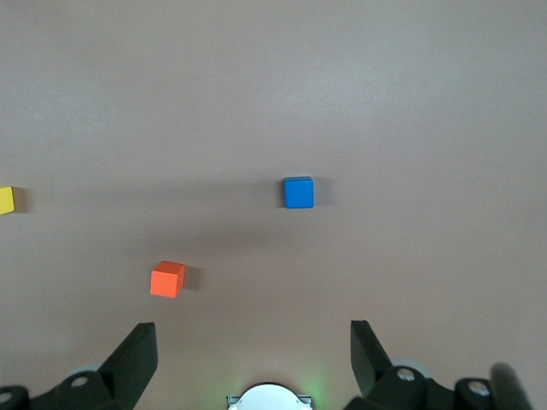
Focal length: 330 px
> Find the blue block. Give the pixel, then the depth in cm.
(298, 192), 57.5 centimetres
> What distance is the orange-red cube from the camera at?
62.1 centimetres, roughly.
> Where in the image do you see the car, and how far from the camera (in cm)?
I can't see the car here.
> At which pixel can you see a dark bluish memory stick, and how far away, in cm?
I don't see a dark bluish memory stick.
